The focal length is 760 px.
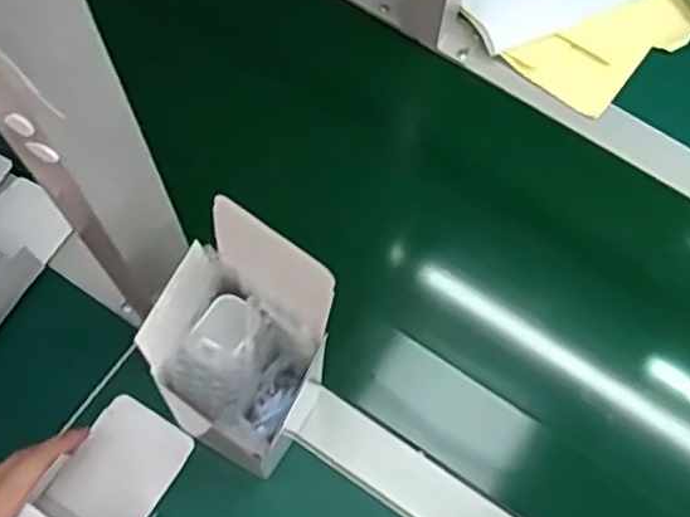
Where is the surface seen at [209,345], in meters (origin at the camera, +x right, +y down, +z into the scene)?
(-0.071, 0.046, 0.407)

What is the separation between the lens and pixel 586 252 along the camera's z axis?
48.17 inches

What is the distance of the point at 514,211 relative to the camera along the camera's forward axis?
1.255 m

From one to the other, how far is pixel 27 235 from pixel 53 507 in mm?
232

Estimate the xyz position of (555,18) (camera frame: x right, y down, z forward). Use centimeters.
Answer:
(20.6, -23.4, 72.3)

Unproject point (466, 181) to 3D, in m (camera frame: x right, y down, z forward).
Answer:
(0.204, -0.128, 1.253)

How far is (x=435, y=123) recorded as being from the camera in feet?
4.019

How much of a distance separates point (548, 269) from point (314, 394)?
79.1 centimetres

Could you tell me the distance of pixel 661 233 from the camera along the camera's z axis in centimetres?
116.6

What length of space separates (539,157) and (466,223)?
0.161m

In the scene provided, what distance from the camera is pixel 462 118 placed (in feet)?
3.998

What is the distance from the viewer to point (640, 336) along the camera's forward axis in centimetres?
118.4

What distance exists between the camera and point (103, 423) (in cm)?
54.5

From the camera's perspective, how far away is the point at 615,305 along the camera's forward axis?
1205mm

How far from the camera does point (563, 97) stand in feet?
2.169

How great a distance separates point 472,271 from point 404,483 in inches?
26.25
